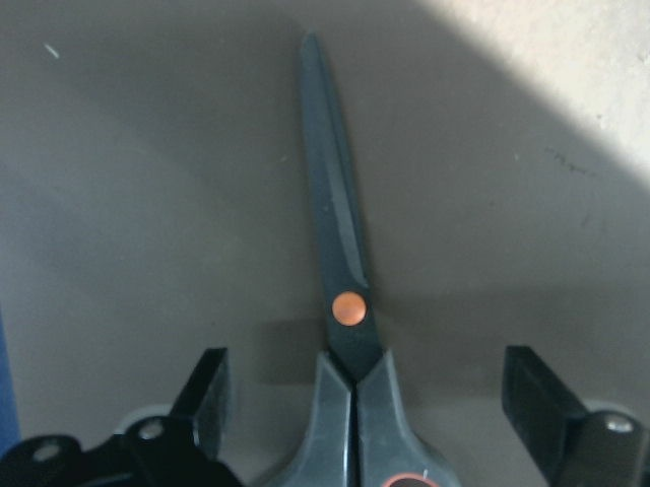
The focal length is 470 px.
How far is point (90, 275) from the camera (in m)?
0.142
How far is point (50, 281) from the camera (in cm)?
14.4
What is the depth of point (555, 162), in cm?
12.8
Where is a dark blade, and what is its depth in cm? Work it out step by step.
Pixel: (355, 345)
Edges: (305, 38), (360, 378)
Span in pixels = √((360 - 305)² + (378 - 38)²) = 344 px
Real span ≈ 9.4 cm
Depth = focal length × real span / span in pixels = 470 × 9.4 / 344 = 12.8 cm
